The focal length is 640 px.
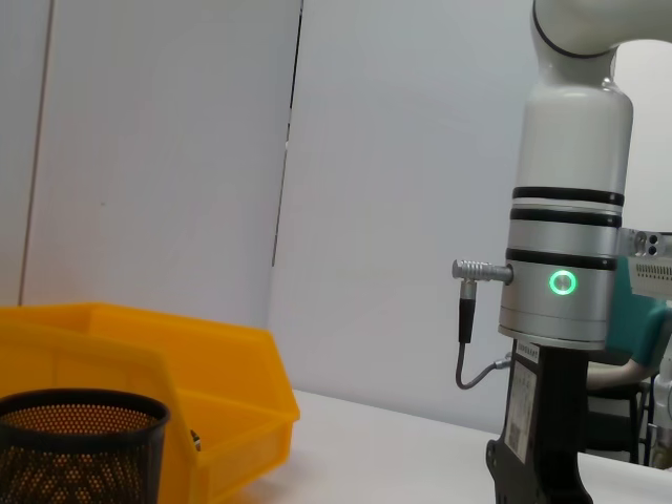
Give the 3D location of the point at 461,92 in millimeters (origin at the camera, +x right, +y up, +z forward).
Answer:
(162, 198, 784)

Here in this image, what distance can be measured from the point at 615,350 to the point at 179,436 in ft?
4.611

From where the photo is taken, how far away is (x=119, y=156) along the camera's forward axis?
1.932 feet

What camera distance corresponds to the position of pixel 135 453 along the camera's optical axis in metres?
0.289

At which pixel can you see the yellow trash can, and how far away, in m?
(222, 411), 0.513 m

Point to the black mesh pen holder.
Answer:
(79, 442)

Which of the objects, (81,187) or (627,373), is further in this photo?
(627,373)

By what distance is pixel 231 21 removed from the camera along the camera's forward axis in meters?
0.727

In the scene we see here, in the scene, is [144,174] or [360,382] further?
[360,382]

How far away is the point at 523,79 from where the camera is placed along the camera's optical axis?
758mm

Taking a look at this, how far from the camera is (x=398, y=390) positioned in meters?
0.806

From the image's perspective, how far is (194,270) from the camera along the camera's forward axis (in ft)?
2.348

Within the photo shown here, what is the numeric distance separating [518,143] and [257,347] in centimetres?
43.0

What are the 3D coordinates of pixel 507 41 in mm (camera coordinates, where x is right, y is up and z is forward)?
(212, 254, 766)

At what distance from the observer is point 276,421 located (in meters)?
0.480

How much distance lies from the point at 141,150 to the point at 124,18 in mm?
118

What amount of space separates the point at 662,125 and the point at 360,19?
6.170 ft

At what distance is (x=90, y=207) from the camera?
565mm

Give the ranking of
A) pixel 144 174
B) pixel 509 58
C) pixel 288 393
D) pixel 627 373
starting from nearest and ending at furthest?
pixel 288 393
pixel 144 174
pixel 509 58
pixel 627 373
